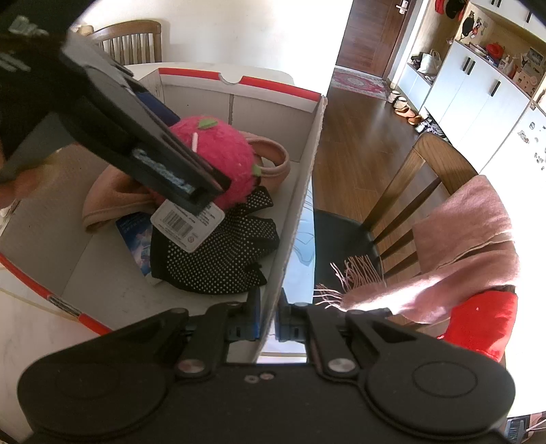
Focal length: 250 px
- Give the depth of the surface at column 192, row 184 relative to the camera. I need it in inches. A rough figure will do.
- about 5 in
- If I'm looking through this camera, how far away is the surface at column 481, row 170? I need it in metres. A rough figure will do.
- about 1.28 m
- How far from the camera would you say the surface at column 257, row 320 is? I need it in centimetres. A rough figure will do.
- about 10 cm
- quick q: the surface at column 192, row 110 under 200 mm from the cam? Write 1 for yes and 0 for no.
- 0
